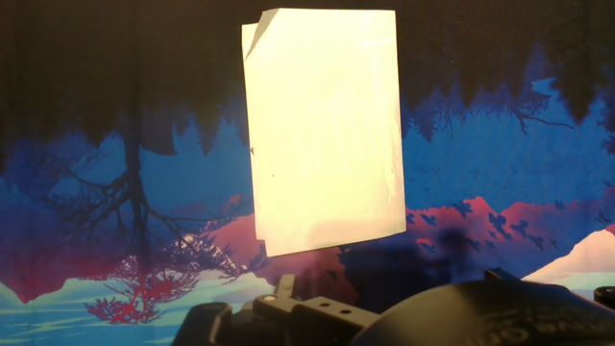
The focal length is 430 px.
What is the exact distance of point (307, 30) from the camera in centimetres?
39.3

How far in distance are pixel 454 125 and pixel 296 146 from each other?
160 mm

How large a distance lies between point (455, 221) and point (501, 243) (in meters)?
0.050

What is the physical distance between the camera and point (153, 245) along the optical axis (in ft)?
1.402

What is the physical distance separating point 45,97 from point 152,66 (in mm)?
108

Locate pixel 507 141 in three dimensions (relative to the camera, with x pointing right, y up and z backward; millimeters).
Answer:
(189, 32, -425)

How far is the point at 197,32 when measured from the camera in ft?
1.390

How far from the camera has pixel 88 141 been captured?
42.6 cm

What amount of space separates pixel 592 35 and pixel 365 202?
27.6 cm

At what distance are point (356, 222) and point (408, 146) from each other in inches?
3.75

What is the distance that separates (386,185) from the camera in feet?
1.348

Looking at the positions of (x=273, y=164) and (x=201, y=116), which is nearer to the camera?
(x=273, y=164)

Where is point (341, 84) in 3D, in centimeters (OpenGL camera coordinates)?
(2.6, 8.5, -40.9)

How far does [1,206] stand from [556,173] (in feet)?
1.786

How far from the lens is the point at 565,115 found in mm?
424

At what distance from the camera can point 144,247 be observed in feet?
1.402

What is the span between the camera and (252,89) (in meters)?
0.372

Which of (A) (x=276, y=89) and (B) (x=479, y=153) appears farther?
(B) (x=479, y=153)

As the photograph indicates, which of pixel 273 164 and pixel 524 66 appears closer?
pixel 273 164

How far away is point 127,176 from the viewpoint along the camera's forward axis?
42.6 cm

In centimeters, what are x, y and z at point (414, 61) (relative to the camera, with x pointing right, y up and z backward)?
(9.8, 11.1, -42.3)
